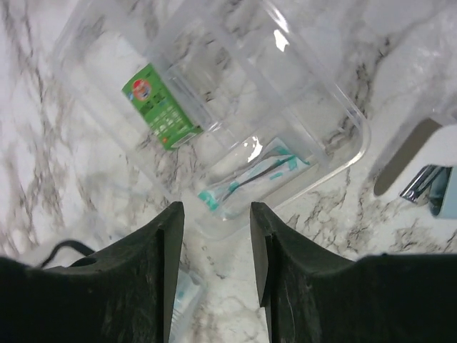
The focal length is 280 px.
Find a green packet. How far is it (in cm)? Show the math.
Location: (161, 107)
Opposite edges: (133, 75), (185, 141)
Apparent span = √((185 - 133)² + (141 - 75)²) = 84 px
Actual span ≈ 6.1 cm
Distance from the camera = focal length × actual span / apparent span = 280 × 6.1 / 84 = 20.3 cm
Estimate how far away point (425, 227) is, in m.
0.210
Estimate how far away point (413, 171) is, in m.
0.172
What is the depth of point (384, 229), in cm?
22.0
